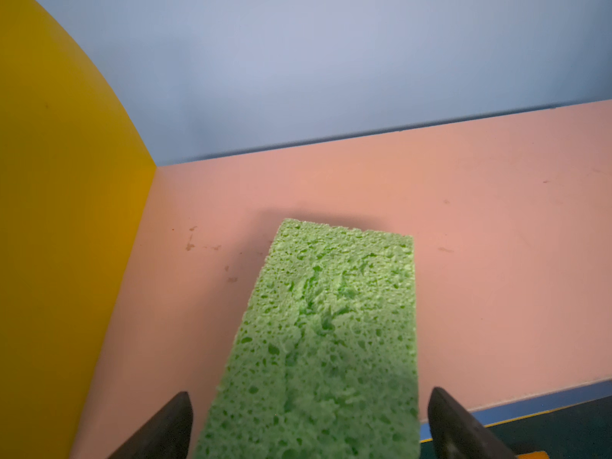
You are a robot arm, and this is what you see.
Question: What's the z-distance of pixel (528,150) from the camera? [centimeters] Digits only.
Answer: 21

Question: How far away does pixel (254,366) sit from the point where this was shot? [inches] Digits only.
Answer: 3

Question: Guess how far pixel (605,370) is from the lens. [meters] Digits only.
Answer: 0.10

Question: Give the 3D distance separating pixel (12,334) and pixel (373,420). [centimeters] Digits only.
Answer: 12

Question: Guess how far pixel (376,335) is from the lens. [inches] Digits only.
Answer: 4

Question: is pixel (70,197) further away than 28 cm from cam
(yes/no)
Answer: No

